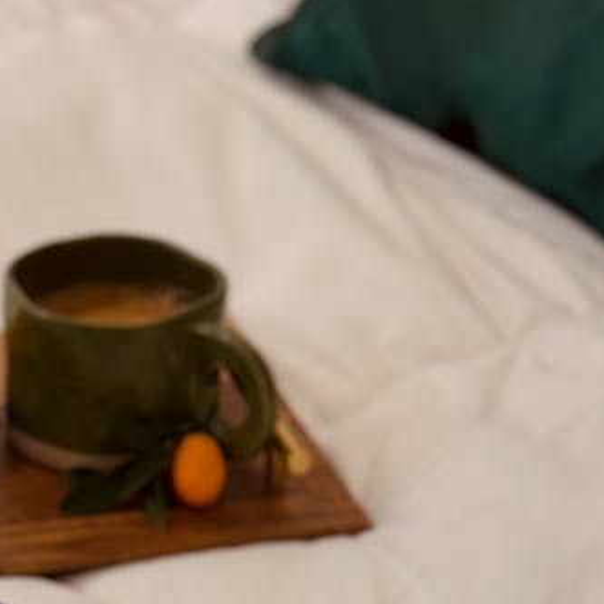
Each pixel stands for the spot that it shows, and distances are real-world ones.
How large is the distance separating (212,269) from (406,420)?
4.9 inches

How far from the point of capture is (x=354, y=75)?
1419mm

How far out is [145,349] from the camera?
101 centimetres

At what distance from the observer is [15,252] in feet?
4.12

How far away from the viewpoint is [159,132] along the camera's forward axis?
4.51ft

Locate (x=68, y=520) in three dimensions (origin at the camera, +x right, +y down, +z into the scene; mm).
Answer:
(-107, 100, 988)

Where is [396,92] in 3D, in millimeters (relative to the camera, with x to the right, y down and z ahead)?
(60, -133, 1394)

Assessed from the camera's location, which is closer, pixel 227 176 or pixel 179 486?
pixel 179 486

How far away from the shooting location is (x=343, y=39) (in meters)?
1.43

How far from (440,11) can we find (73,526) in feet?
1.67

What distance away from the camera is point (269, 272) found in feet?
4.15

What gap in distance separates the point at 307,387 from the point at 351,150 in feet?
0.90

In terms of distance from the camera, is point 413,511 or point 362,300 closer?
point 413,511

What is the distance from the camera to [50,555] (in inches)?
37.8

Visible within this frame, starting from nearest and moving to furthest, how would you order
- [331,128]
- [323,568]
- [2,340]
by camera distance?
[323,568] < [2,340] < [331,128]

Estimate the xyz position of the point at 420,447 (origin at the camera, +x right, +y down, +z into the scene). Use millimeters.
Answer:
(58, 72, 1067)

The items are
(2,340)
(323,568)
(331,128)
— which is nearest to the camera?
(323,568)

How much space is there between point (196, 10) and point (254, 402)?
2.08 feet

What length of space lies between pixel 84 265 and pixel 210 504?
0.15m

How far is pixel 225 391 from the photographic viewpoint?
1126 mm

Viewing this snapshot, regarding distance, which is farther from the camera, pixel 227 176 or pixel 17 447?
pixel 227 176

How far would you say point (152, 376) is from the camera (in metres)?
1.02

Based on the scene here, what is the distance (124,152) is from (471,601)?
0.52 m
